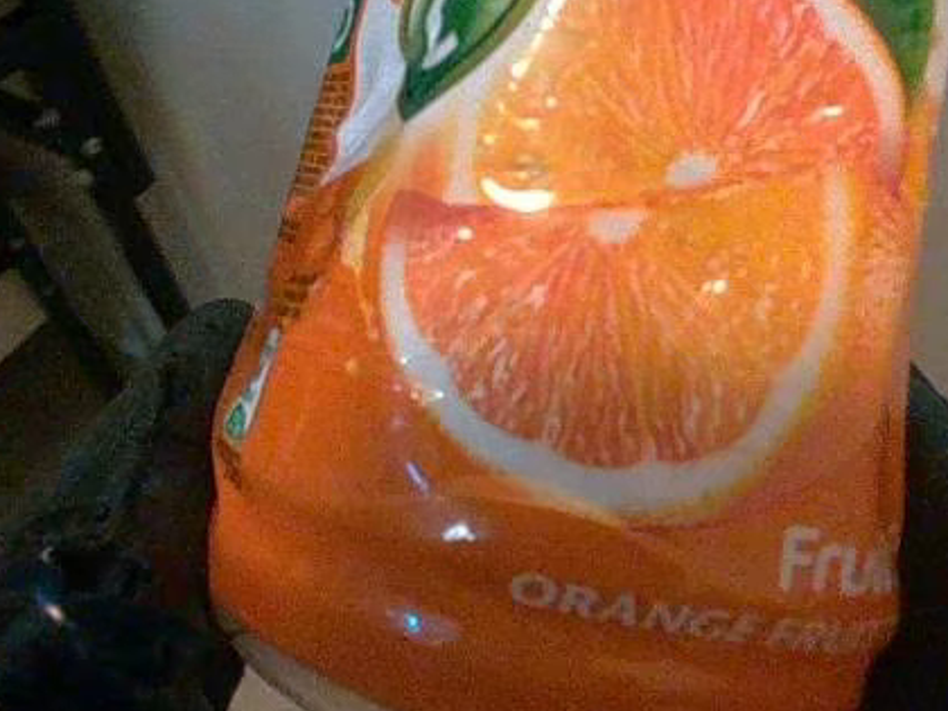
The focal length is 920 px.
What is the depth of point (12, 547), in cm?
6.1
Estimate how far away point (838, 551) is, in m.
0.060
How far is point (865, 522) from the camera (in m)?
0.061
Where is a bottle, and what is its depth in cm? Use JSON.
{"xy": [599, 258], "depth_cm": 5.9}
